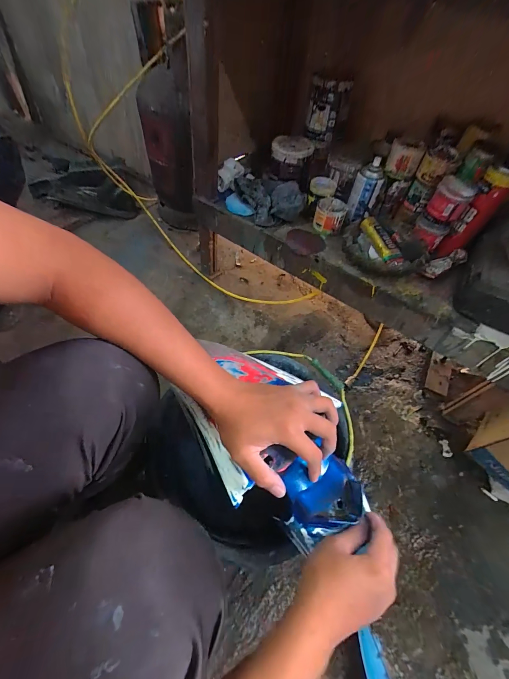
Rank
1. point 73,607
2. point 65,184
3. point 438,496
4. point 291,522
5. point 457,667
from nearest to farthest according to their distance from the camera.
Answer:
point 73,607
point 291,522
point 457,667
point 438,496
point 65,184

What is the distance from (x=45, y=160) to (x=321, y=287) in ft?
4.909

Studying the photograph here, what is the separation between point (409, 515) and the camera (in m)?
0.634

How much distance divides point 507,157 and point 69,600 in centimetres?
89.1

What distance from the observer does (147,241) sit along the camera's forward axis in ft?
3.498

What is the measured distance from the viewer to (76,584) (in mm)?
180

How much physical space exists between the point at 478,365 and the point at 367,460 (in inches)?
12.77

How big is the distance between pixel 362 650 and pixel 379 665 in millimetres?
38

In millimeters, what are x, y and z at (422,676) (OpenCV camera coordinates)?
(294, 586, 500)

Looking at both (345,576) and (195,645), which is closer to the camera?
(195,645)

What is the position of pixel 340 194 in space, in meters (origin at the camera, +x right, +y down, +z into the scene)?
(0.229, -0.385, 0.763)

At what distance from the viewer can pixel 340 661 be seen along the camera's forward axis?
19.70 inches

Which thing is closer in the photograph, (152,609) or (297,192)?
(152,609)

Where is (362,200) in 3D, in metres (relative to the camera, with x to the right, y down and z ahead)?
(0.267, -0.343, 0.707)

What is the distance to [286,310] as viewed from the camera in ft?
3.103

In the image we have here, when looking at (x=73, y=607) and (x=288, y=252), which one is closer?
(x=73, y=607)

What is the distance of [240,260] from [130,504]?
95.1 cm

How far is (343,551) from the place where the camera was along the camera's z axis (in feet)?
1.021

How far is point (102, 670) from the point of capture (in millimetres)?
166

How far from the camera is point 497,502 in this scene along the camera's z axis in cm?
67.1

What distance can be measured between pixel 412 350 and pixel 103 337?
900 millimetres

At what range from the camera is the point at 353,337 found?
2.987 ft

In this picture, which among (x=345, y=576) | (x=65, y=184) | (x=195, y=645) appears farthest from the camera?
(x=65, y=184)
